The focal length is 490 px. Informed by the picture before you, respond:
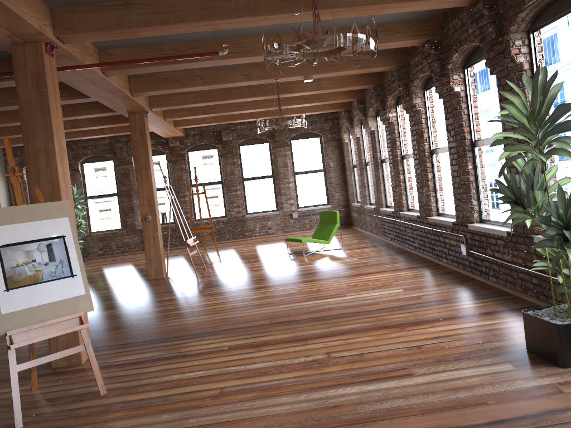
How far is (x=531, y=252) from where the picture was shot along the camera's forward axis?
4.95 m

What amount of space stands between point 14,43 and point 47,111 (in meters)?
0.69

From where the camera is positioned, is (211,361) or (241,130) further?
(241,130)

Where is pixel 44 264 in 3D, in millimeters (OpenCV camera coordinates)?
(-1904, 579, 3901)

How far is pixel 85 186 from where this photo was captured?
45.4ft

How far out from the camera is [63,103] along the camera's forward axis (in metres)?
7.70

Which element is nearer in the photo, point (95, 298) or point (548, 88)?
point (548, 88)

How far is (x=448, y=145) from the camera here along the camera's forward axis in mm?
6701

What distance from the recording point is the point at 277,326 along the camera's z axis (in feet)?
17.0

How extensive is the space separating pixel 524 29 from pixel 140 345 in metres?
4.98

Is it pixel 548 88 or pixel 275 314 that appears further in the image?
pixel 275 314

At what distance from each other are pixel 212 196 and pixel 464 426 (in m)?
11.8

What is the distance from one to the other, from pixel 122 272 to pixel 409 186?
6141 millimetres

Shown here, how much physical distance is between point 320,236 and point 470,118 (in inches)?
184

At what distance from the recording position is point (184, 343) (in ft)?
16.4

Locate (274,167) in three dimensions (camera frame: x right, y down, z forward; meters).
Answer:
(-0.33, -0.68, 14.12)

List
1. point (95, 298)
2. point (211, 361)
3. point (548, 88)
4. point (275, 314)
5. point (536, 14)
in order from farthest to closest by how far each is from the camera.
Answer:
1. point (95, 298)
2. point (275, 314)
3. point (536, 14)
4. point (211, 361)
5. point (548, 88)

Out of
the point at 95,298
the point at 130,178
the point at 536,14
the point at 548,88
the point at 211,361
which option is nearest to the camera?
the point at 548,88

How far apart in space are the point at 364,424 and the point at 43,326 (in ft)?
8.14

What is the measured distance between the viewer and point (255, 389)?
367 cm

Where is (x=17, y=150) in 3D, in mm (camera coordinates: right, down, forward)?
(-7350, -1108, 13522)

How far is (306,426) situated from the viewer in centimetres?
303
